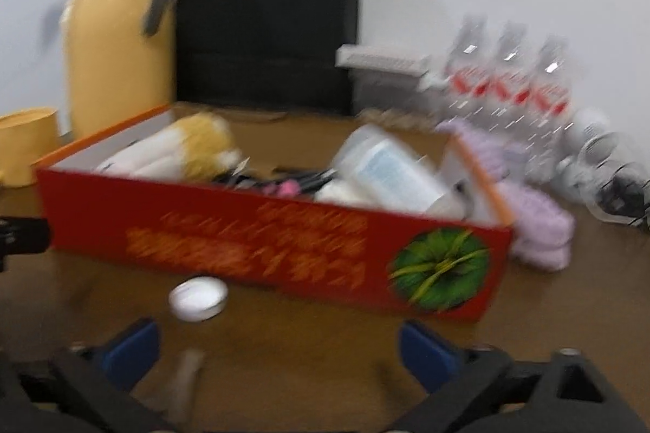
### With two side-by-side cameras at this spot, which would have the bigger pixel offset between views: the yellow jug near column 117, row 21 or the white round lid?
the white round lid

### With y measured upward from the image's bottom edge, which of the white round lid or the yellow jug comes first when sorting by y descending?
the yellow jug

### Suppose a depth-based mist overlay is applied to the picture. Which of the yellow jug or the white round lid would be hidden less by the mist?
the white round lid

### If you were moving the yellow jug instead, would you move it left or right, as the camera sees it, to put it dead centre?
right

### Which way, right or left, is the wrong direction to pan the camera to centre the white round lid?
right

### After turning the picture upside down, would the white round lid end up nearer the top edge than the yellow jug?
yes

